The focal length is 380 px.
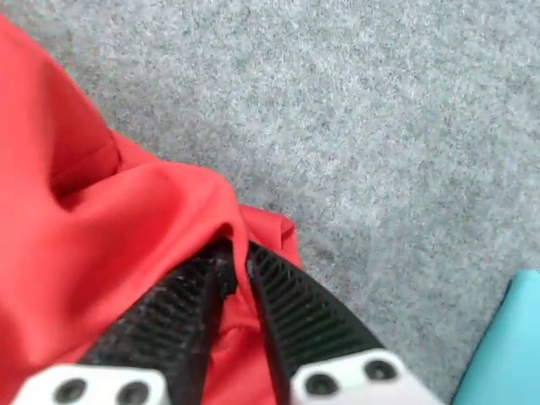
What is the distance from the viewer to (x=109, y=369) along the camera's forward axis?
0.077 meters

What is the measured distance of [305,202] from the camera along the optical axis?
16.7 cm

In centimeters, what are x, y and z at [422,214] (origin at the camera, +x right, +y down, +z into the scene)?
(7.2, 0.8, 17.5)

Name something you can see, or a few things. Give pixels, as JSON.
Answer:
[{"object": "red shirt", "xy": [101, 245]}]

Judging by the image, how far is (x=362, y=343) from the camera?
0.087 metres

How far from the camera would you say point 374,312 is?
0.553 feet

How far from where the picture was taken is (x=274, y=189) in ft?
0.543

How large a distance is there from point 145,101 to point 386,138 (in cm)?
10.7

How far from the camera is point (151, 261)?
0.412 feet

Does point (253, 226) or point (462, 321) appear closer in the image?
point (253, 226)

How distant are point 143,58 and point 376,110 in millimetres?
105

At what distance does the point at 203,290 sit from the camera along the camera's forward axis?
108 millimetres

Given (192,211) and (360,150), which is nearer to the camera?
(192,211)

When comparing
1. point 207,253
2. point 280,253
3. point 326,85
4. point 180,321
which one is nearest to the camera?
point 180,321

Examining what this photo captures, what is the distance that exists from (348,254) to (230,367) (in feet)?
0.225

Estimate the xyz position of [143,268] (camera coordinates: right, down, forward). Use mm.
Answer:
(-40, 23, 125)

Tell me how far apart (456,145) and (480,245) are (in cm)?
4.8

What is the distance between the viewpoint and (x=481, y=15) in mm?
187
